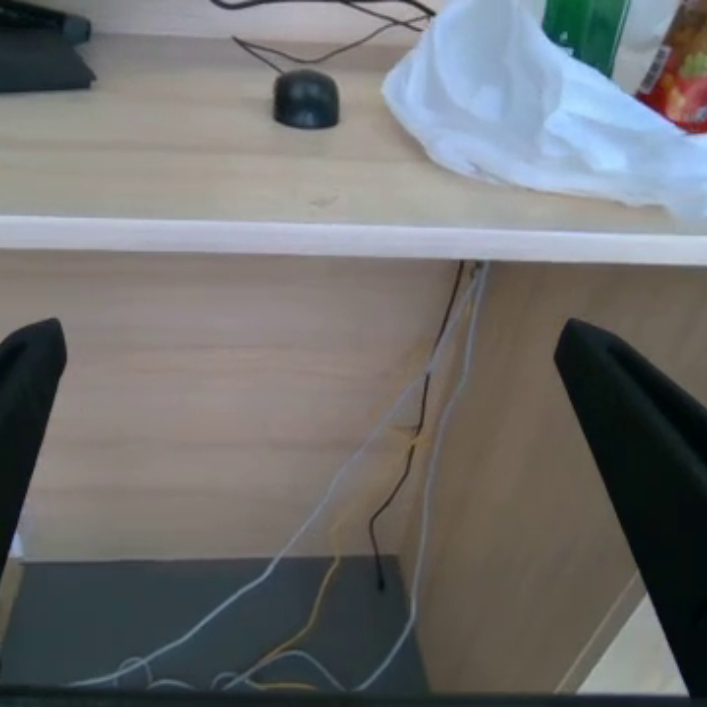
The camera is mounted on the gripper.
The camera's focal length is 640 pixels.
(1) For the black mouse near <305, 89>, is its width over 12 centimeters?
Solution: No.
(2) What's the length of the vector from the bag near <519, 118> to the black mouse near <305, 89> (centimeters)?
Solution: 17.1 centimeters
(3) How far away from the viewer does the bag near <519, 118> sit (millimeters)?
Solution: It's about 368 millimeters away.
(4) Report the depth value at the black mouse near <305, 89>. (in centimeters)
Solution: Its depth is about 47.5 centimeters.
